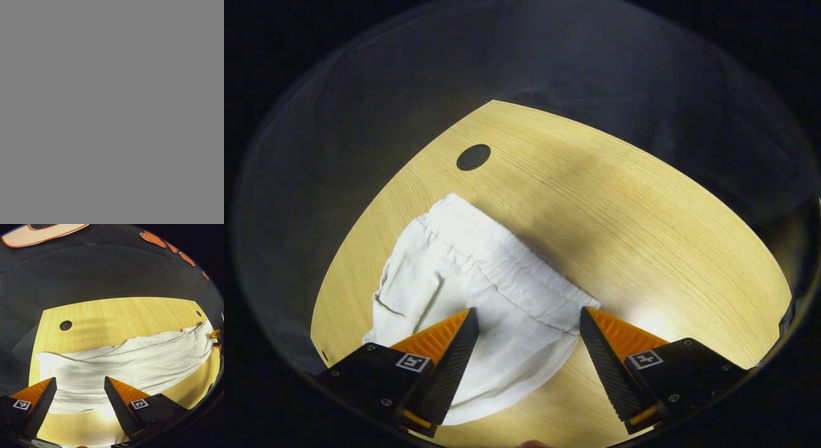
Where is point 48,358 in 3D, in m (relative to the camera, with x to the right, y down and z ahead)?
(-0.217, 0.095, 0.290)

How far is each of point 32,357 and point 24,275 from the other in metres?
0.390

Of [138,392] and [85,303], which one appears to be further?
[85,303]

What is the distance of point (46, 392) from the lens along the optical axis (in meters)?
0.077

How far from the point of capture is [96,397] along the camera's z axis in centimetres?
24.1

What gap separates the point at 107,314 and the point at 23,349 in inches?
22.19

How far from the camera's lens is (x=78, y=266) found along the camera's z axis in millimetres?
265

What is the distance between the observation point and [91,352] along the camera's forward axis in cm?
32.1

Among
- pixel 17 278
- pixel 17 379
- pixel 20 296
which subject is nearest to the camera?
pixel 17 278

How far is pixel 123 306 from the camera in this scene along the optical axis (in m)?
0.484

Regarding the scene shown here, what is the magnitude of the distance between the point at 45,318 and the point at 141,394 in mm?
517

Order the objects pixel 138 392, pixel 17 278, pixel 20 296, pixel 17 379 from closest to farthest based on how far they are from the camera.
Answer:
pixel 138 392 → pixel 17 278 → pixel 20 296 → pixel 17 379

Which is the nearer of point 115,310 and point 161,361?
point 161,361

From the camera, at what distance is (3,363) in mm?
277

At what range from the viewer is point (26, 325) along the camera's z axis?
1.314 feet

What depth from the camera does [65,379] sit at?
0.263 metres

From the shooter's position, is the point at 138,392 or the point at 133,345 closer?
the point at 138,392

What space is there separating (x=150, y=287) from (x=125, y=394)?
0.522 meters

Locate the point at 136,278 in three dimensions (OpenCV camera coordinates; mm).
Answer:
(134, -278, 369)

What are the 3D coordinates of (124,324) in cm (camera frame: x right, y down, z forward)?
(5.2, -5.3, 41.6)

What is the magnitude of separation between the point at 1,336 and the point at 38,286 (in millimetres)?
365

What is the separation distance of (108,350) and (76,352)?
0.109m

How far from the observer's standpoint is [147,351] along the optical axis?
0.341m
